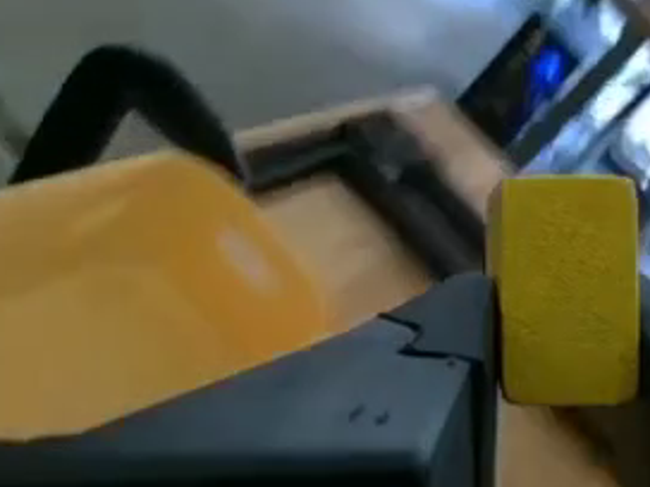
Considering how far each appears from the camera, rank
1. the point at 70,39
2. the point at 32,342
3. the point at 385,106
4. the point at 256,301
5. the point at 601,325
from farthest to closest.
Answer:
the point at 70,39, the point at 385,106, the point at 256,301, the point at 32,342, the point at 601,325

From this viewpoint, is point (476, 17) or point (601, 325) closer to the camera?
point (601, 325)

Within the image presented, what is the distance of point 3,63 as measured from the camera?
5.463ft

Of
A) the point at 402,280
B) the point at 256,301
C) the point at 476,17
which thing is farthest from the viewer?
the point at 476,17

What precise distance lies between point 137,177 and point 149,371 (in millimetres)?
76

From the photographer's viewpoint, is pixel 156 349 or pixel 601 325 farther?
pixel 156 349

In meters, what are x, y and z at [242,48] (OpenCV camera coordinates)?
(-0.219, -0.537, 2.167)

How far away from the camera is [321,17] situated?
254.2 centimetres

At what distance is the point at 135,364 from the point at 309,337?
0.07 meters

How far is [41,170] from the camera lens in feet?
1.41

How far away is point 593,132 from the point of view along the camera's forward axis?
252.7 cm

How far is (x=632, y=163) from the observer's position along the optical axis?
2.51m

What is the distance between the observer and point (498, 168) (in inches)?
24.56

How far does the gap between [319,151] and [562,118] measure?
4.445 ft

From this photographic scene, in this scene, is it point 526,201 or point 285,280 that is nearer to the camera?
point 526,201

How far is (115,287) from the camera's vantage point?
0.34 meters

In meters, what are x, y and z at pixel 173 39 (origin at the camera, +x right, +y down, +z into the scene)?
(-0.374, -0.519, 2.020)

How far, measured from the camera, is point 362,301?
0.43 m

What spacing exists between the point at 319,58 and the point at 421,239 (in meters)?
1.96

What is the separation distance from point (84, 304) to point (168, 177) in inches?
2.31

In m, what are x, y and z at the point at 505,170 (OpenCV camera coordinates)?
(0.150, -0.061, 0.630)

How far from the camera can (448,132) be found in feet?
2.01
